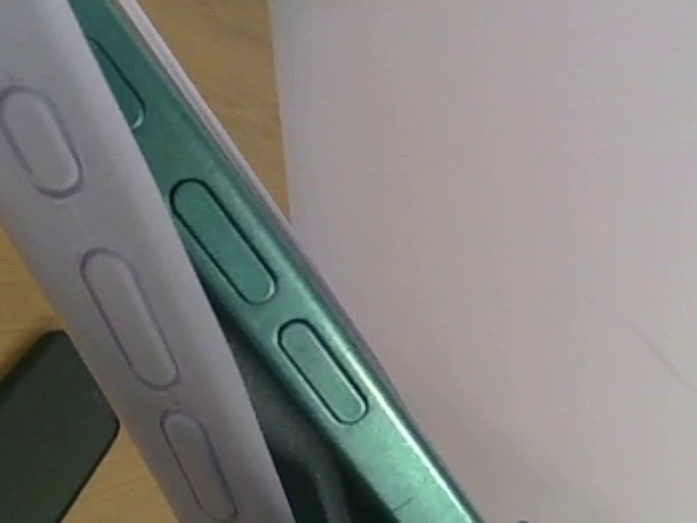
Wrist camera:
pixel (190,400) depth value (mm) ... 62
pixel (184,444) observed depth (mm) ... 63
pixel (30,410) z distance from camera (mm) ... 374
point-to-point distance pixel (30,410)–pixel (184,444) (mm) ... 348
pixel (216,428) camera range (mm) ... 63
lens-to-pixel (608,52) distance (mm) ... 711
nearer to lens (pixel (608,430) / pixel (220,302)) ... pixel (220,302)
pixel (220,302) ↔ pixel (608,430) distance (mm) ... 694
